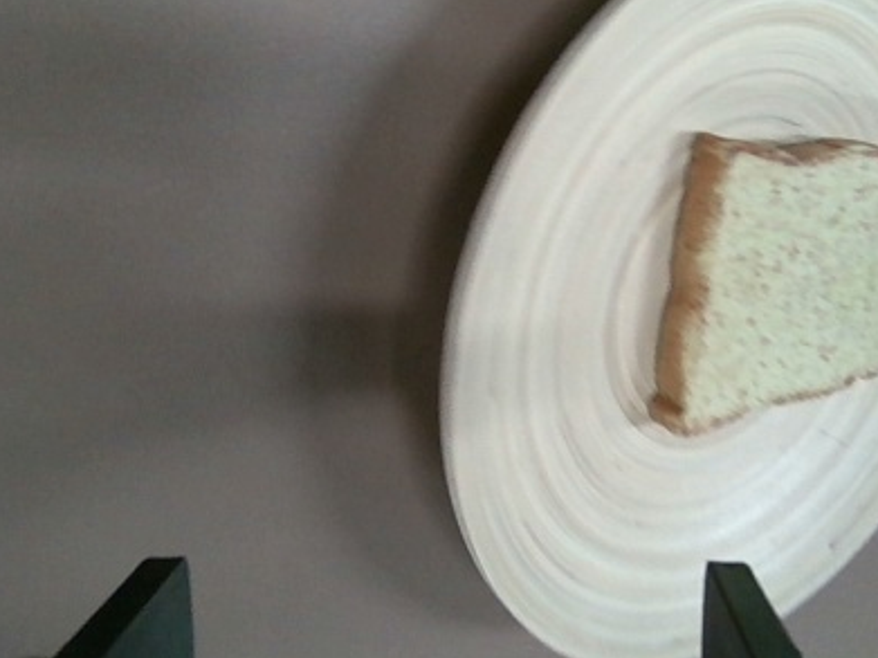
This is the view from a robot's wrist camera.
If I draw an arrow from the gripper to the bread @ x=805, y=241, does it point right or left? Answer: right
To get the plate @ x=816, y=21 more centred, should the arm rotate the camera a bit right? Answer: yes
